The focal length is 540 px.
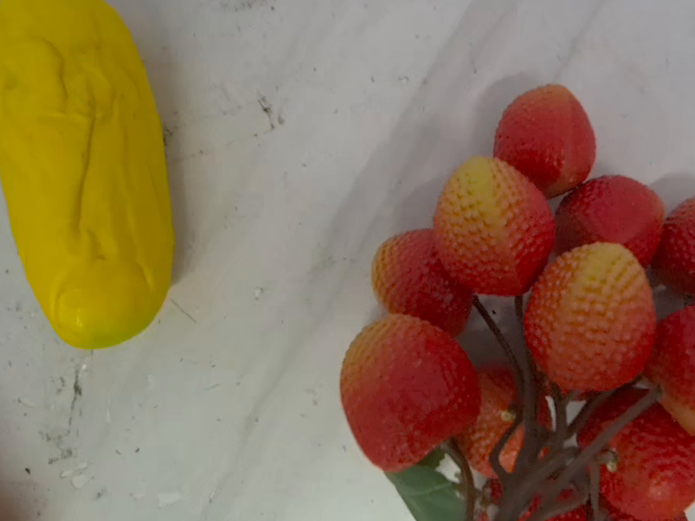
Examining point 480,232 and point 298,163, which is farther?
point 298,163

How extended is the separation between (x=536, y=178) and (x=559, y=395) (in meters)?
0.065

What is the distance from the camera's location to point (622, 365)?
0.129 meters

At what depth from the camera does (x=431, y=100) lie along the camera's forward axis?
209mm

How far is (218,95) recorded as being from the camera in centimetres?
22.9

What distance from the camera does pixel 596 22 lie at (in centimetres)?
19.4

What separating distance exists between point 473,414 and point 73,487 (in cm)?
17.2

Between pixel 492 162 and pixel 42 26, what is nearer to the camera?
pixel 492 162

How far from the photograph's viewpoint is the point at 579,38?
0.196m

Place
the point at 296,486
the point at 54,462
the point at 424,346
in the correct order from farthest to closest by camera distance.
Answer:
the point at 54,462 > the point at 296,486 > the point at 424,346

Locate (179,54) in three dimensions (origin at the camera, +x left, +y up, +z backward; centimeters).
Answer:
(6.4, 7.8, -23.3)

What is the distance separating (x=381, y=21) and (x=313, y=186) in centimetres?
6.7

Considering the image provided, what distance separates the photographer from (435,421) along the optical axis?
0.465 ft

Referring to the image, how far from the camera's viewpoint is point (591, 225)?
162 mm

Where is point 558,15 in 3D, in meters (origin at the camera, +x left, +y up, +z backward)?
(-0.084, 0.091, -0.198)

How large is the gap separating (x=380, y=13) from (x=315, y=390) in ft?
0.465

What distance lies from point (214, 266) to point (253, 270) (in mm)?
15

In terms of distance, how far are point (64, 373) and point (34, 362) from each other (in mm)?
13

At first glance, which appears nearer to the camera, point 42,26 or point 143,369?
point 42,26

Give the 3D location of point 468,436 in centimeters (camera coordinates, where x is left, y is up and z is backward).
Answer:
(-3.9, -5.1, -16.5)

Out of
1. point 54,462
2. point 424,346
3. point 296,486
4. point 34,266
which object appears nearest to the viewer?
point 424,346

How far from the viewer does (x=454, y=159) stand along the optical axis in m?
0.207

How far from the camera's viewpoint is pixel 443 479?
154 millimetres
